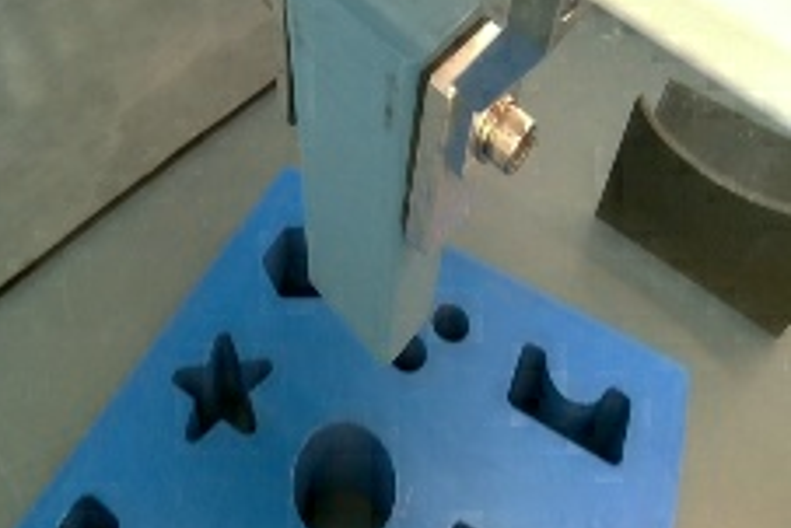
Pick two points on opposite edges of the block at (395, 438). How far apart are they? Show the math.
True size ≈ 26.1 cm
Opposite edges: (85, 438), (680, 438)
Size in pixels = 680 − 85 = 595 px
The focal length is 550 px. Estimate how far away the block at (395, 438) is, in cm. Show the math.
Distance from the camera = focal length × true size / size in pixels = 550 × 26.1 / 595 = 24.1 cm
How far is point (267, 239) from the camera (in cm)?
30.2
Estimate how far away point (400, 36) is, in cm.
11.8
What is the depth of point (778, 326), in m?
0.328
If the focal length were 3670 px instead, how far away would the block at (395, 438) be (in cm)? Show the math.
Distance from the camera = focal length × true size / size in pixels = 3670 × 26.1 / 595 = 161.0 cm
